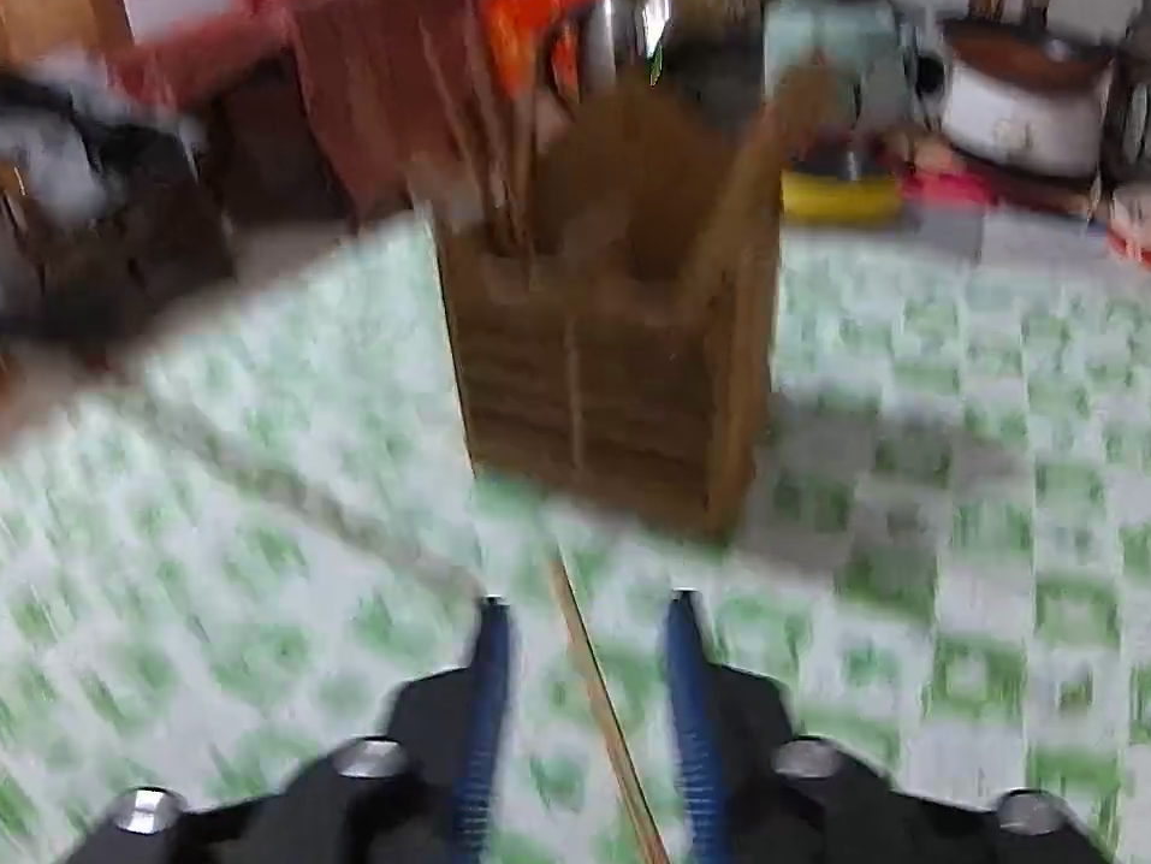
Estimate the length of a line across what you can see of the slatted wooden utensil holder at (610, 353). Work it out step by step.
Physical size ≈ 19.6 cm
Edges: (567, 490), (647, 88)
Size in the image = √((647 - 567)² + (490 - 88)²) = 410 px
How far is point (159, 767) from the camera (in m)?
0.243
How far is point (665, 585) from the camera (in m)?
0.322
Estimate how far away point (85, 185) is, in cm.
142.9
